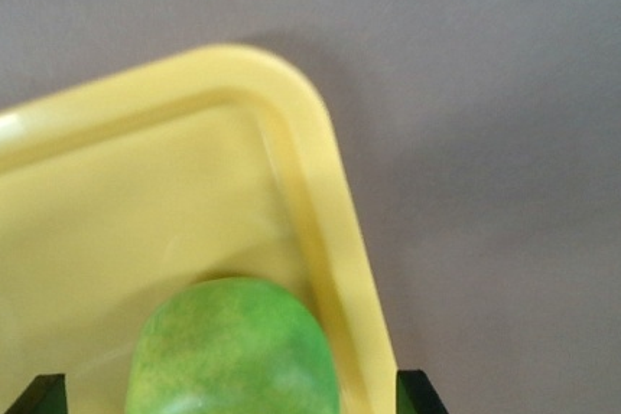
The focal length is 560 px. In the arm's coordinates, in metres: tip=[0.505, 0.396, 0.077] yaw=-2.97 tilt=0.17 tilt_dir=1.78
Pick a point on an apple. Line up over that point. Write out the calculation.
Apple: at (233, 411)
Going straight down, the gripper lands at: (234, 346)
Error right in the image ≈ -0.001 m
Error up in the image ≈ -0.018 m
Image right, in the arm's axes = (cos(yaw), sin(yaw)) = (cos(-2.97), sin(-2.97)) = (-0.985, -0.171)
Image up, in the arm's axes = (-sin(yaw), cos(yaw)) = (0.171, -0.985)
Move = error right × image right + error up × image up = -0.001 × (-0.985, -0.171) + (-0.018) × (0.171, -0.985) = (-0.002, 0.018) m
Target = tip + move = (0.505, 0.396) + (-0.002, 0.018) = (0.503, 0.414) m
Distance to move = √((-0.002)² + 0.018²) = 0.018 m
Lined up before the move (within 0.02 m)? 0.018 < 0.02, so yes
